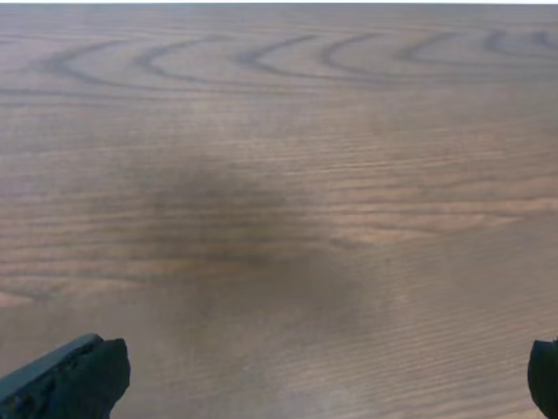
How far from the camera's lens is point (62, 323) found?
0.356 m

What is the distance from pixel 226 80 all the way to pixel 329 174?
15.8 cm

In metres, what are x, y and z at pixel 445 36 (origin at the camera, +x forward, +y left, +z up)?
(0.574, -0.224, 0.232)

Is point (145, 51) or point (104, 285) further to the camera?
point (145, 51)

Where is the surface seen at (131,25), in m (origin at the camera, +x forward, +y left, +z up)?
(0.521, 0.164, 0.207)

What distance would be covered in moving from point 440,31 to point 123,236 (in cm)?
47.2

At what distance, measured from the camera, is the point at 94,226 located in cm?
39.7

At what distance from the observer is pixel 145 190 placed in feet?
1.370

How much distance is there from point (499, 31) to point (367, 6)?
19.4cm

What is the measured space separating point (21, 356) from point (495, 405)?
0.362m

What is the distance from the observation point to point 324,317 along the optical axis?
1.222ft

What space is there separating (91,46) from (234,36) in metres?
0.153

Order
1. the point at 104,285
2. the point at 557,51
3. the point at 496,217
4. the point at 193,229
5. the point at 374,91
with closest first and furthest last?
the point at 104,285
the point at 193,229
the point at 496,217
the point at 374,91
the point at 557,51

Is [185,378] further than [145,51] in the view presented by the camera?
No

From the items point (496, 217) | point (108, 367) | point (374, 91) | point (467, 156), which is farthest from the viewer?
point (374, 91)

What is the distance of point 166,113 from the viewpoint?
463 millimetres

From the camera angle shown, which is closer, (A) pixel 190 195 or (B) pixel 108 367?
(B) pixel 108 367

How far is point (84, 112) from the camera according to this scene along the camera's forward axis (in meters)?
0.456

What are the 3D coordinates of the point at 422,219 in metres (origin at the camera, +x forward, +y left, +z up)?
(0.428, -0.141, -0.010)

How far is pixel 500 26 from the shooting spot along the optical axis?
0.599 m

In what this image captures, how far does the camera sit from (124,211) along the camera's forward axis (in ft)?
1.331

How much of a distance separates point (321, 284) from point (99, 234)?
0.624ft

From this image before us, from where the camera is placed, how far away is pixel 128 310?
1.193ft
